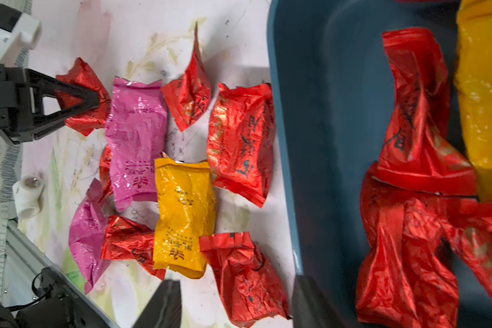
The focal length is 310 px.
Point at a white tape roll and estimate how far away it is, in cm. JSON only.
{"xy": [30, 195], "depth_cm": 54.9}
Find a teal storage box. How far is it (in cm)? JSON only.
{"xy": [302, 89], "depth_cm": 21.3}
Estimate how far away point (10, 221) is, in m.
0.674
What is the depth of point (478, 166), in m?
0.163
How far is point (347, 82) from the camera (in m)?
0.231
